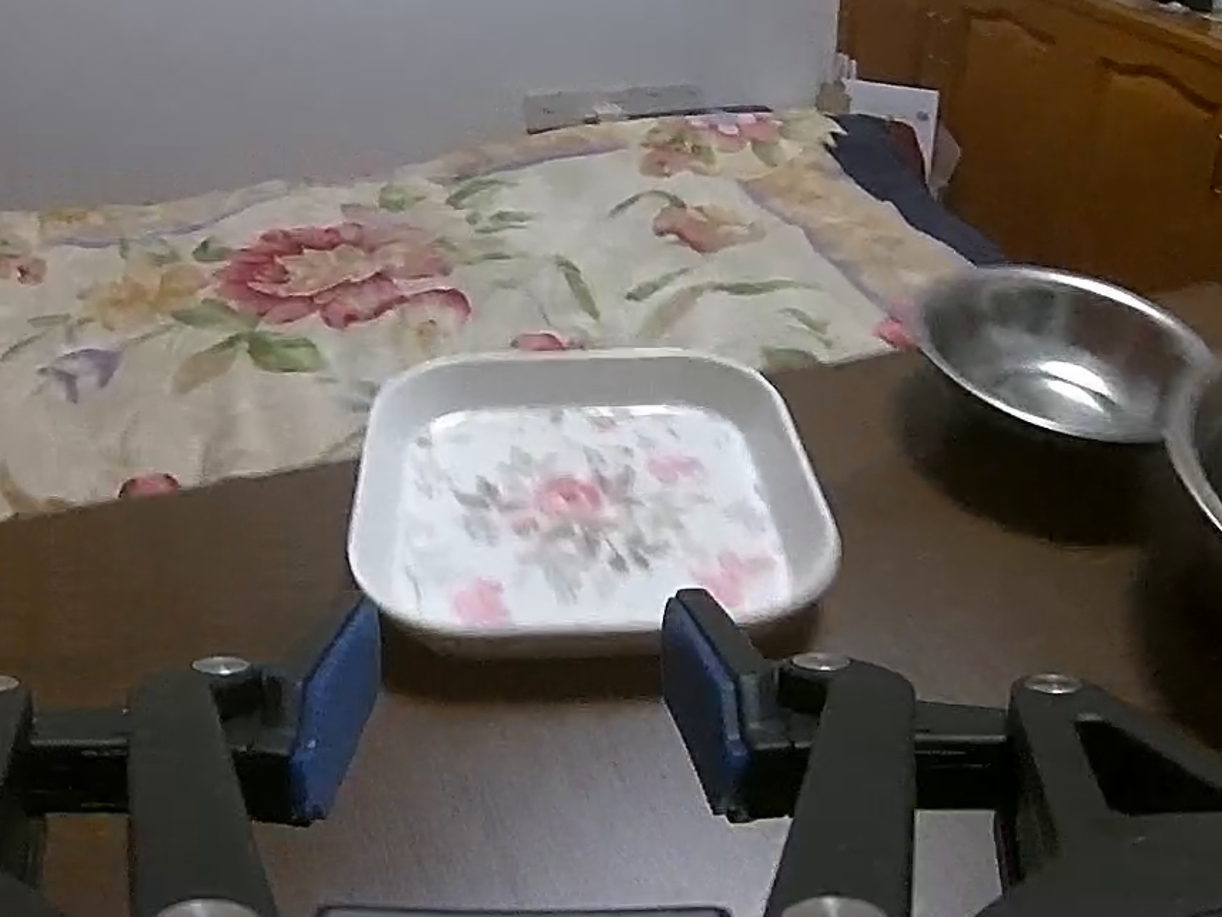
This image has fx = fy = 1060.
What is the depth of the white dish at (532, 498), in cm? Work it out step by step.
True size ≈ 15.5 cm
Edges: (352, 510), (821, 494)
Apparent size = √((821 − 352)² + (510 − 494)²) = 469 px
Depth = focal length × true size ÷ apparent size = 1060 × 15.5 ÷ 469 = 35.0 cm
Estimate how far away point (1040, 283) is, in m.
0.432
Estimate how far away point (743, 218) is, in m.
1.285
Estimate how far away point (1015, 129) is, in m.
1.853
